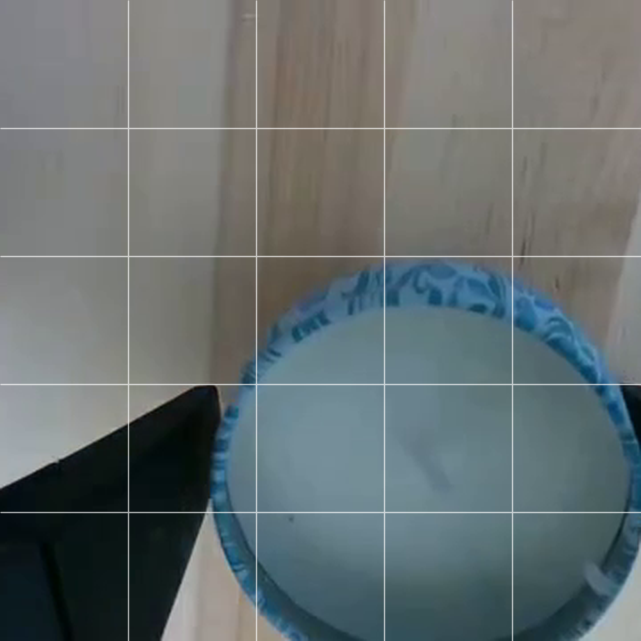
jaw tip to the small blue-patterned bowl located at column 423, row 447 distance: 2 centimetres.
